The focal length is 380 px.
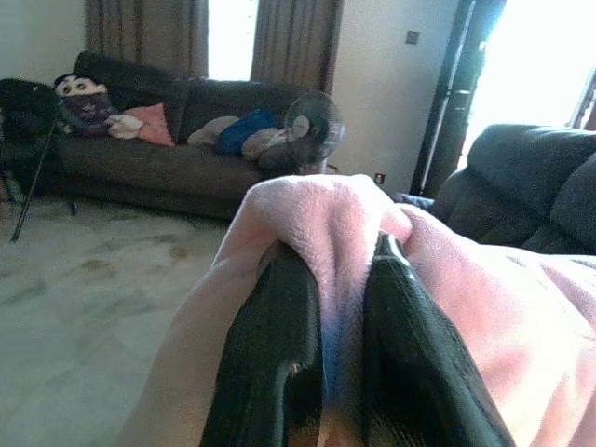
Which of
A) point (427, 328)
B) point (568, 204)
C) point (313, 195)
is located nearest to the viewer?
point (427, 328)

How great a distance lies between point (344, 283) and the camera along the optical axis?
0.238ft

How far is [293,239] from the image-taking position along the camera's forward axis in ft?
0.250

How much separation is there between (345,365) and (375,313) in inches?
0.47

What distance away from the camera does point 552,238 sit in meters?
0.844

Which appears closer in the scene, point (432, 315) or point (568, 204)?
point (432, 315)

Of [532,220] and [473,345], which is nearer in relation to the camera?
[473,345]

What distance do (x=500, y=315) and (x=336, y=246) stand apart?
50 millimetres

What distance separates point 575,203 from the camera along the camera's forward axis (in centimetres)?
81.3

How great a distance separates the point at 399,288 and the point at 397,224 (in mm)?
40

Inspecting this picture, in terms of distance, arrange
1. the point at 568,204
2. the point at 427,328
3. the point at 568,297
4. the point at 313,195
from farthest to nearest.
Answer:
the point at 568,204 → the point at 568,297 → the point at 313,195 → the point at 427,328

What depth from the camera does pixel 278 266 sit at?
0.231 ft

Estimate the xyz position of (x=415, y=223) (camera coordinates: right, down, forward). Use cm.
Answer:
(3.2, 0.0, 10.7)

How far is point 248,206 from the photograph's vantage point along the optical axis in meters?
0.099

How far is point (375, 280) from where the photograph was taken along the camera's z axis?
0.070m

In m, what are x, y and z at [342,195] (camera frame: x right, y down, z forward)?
(0.009, -0.006, 0.083)

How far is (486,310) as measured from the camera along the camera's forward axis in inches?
3.69

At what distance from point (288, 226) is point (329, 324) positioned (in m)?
0.021

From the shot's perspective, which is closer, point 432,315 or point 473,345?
point 432,315

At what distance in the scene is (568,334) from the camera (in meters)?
0.106

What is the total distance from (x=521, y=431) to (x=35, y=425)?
1199 millimetres

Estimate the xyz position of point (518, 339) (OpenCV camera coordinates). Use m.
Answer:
(0.053, 0.029, 0.094)
